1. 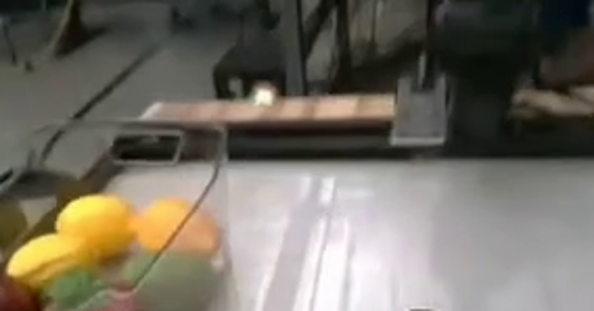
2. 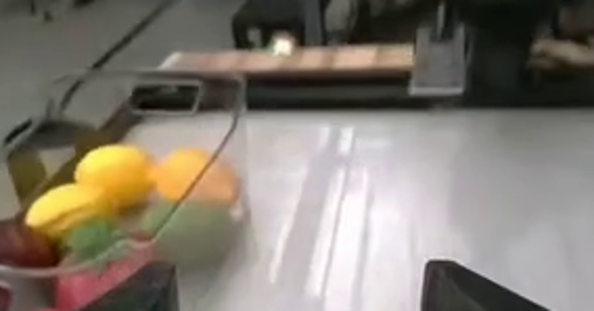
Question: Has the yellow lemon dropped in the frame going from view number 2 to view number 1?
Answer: yes

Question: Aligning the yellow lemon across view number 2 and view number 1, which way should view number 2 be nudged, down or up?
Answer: down

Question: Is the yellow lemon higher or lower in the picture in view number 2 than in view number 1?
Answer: higher

